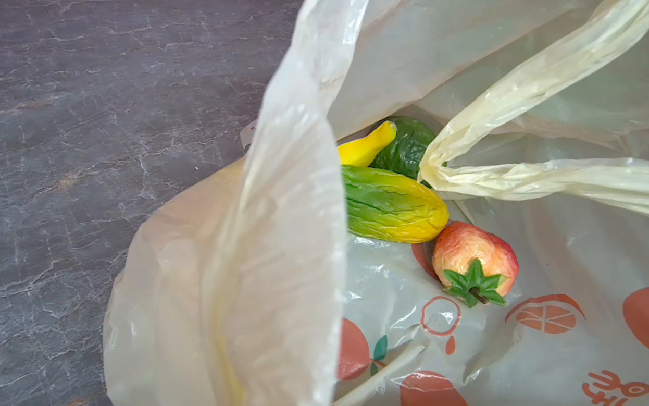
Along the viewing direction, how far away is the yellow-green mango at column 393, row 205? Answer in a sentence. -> That's 28.3 cm.
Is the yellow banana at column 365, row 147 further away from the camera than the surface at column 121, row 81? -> no
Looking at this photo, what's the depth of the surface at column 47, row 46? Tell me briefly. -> 35.1 cm.
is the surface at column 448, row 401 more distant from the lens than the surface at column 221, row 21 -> no
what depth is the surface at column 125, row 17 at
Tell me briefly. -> About 41.3 cm.
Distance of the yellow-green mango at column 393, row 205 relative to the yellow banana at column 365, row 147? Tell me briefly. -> Somewhere around 5.0 cm.
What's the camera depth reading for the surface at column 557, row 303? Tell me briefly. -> Around 28.0 cm.
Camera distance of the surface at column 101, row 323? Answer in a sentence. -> Its depth is about 21.1 cm.
